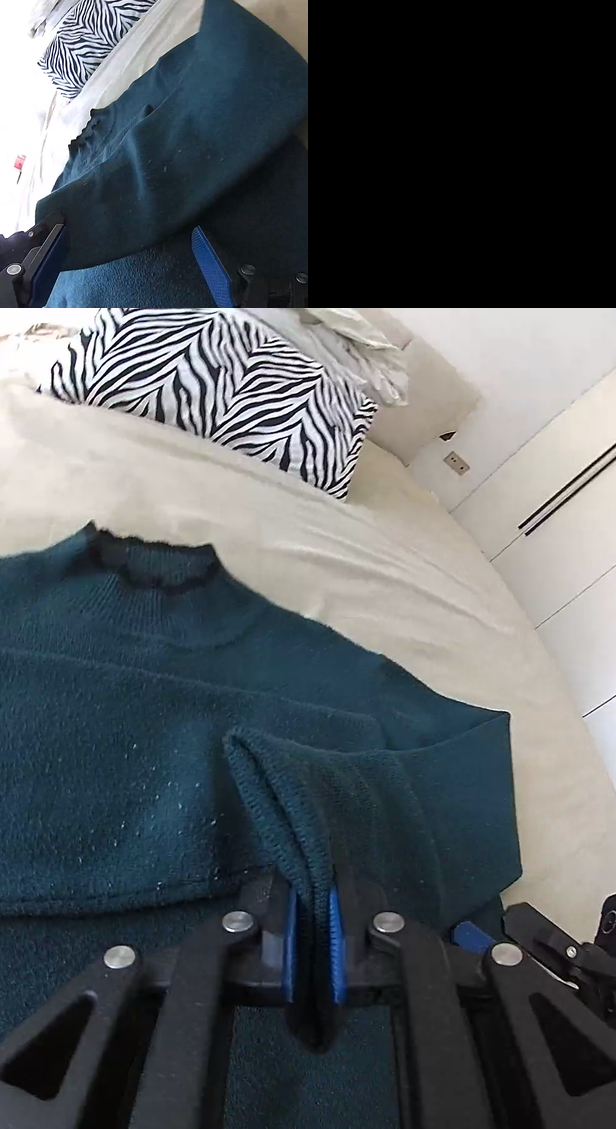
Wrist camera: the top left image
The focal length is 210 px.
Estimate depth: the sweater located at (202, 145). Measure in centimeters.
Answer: 13 centimeters or so.
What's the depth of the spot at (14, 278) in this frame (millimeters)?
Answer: It's roughly 52 millimeters from the lens.
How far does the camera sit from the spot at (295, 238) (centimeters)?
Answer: Depth: 8 centimeters.
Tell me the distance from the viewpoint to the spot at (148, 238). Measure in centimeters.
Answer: Depth: 13 centimeters.
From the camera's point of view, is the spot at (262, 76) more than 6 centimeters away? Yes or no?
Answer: yes
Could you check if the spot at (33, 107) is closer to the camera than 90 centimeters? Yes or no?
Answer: no
